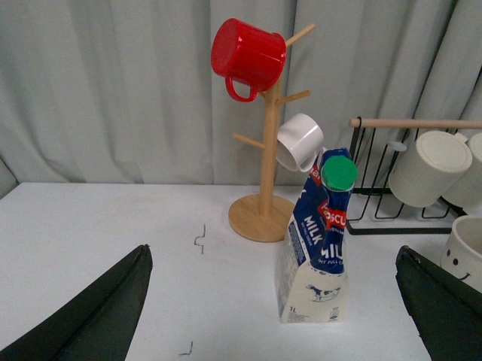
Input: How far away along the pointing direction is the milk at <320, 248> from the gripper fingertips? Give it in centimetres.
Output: 13.9
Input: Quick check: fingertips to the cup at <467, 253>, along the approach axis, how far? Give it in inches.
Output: 7.3
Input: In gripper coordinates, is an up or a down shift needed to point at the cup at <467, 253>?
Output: down
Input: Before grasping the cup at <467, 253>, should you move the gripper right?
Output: Yes
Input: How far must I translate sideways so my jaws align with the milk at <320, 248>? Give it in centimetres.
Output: right 6.7
